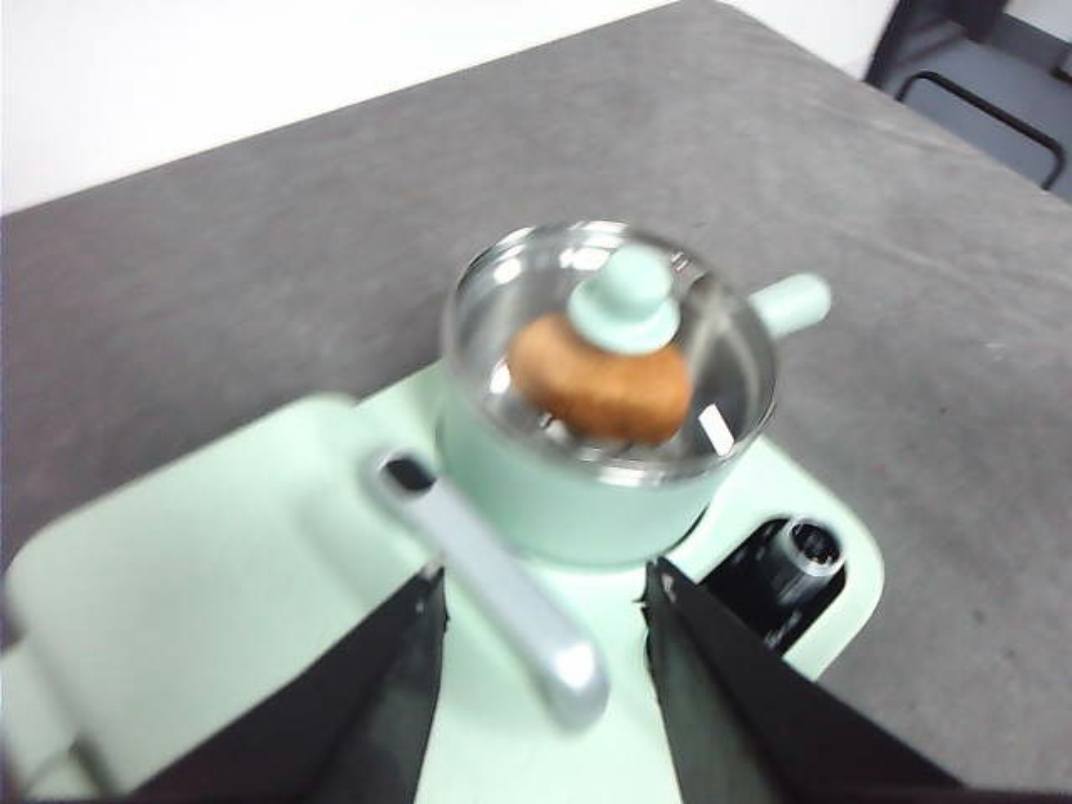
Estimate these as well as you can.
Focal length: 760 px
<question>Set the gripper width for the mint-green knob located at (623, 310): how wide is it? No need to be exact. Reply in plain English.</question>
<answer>Close to 4 centimeters.</answer>
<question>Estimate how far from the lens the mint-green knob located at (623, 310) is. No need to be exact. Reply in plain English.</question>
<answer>32 centimeters from the camera.</answer>
